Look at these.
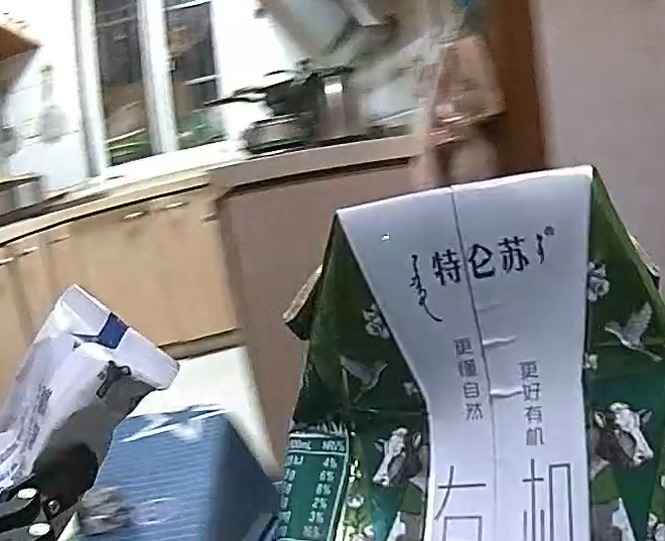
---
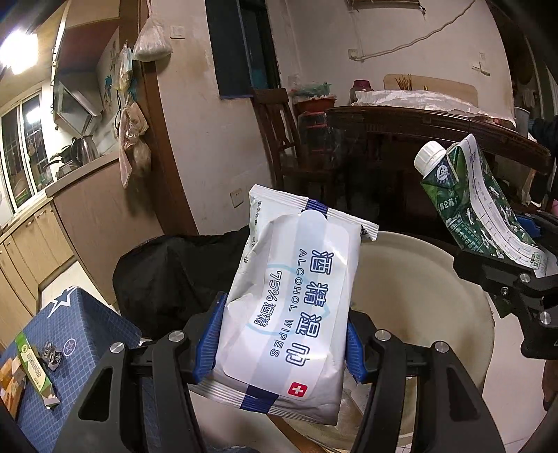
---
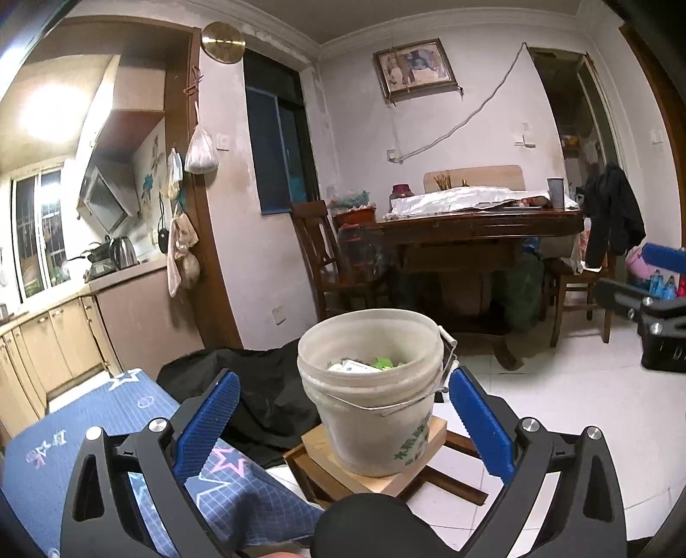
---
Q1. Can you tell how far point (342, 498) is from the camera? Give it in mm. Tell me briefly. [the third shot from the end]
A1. 104 mm.

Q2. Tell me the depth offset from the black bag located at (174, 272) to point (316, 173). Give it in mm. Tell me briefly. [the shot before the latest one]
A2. Estimated 480 mm.

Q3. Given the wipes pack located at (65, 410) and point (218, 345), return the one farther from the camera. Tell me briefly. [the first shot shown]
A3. Point (218, 345), I'd say.

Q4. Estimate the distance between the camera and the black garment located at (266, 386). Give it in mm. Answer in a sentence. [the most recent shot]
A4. It's 1001 mm away.

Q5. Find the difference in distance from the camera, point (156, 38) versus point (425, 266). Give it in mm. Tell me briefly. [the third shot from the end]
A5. Around 3004 mm, I think.

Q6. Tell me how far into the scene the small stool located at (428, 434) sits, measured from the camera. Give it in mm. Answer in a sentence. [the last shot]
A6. The depth is 453 mm.

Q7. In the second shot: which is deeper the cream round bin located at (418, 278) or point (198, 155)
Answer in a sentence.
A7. I'd go with point (198, 155).

